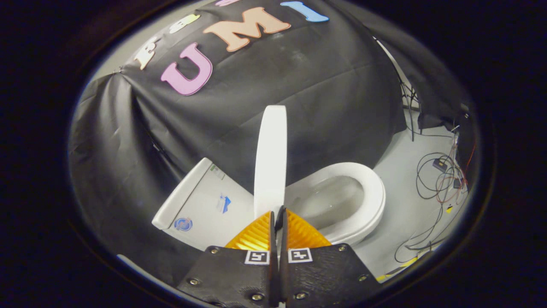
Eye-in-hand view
point x=172, y=175 depth: 43.1 centimeters.
depth at point x=265, y=98: 37.8 centimeters.
point x=245, y=157 camera range: 49.3 centimeters.
depth to point x=166, y=140: 41.2 centimeters.
estimated depth of point x=355, y=84: 35.5 centimeters.
